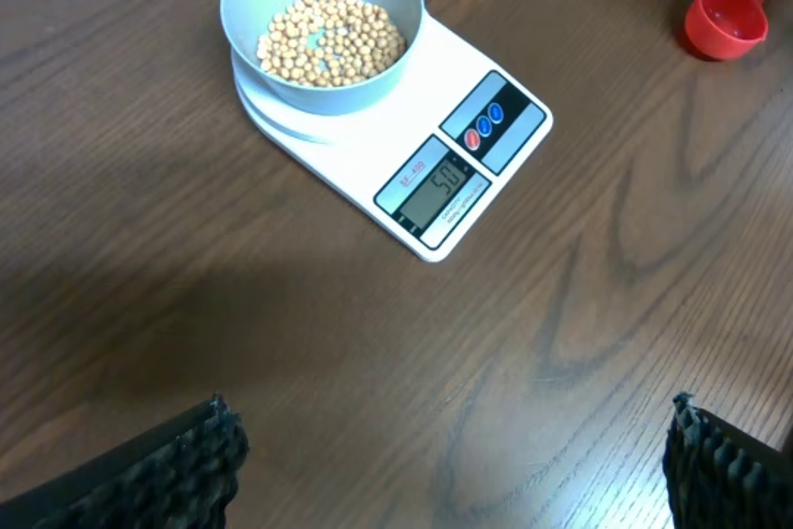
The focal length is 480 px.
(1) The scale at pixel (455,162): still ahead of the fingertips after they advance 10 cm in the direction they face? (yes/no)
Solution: yes
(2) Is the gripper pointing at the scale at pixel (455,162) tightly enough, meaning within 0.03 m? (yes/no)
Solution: yes
